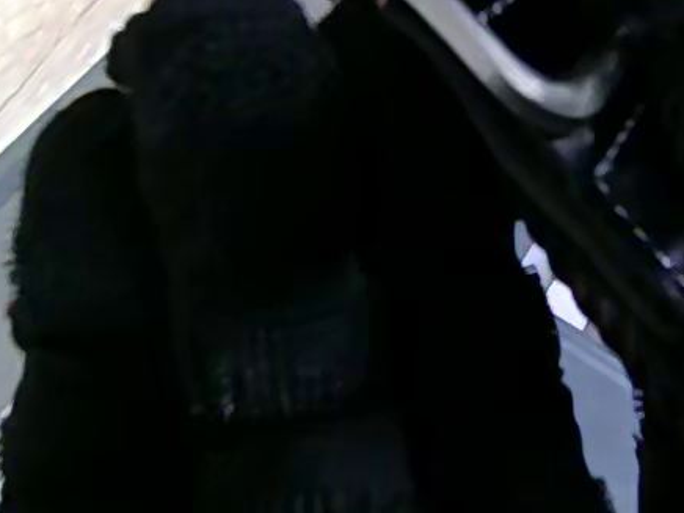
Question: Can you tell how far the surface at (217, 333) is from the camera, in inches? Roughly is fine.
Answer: 3 in, roughly.

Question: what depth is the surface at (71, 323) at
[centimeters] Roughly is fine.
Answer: Its depth is about 10 cm.

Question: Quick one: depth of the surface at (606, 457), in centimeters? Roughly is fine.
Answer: I'd say 41 cm.

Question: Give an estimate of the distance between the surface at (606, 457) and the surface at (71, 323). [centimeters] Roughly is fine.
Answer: ~36 cm

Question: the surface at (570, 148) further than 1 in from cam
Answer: yes

